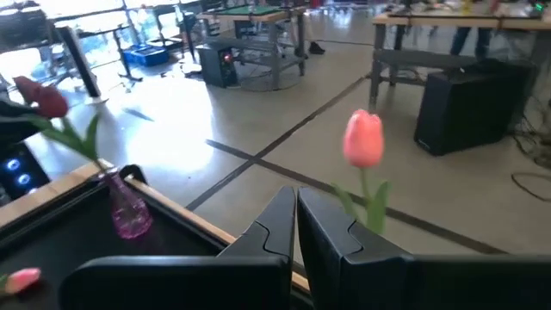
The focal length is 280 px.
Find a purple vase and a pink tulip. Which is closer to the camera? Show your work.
Purple vase: at (133, 220), depth ≈ 55.0 cm
Pink tulip: at (362, 142), depth ≈ 22.5 cm
Comparison: 22.5 < 55.0
Closer: pink tulip
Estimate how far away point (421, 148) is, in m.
2.134
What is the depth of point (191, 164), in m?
2.234
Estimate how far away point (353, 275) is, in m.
0.055
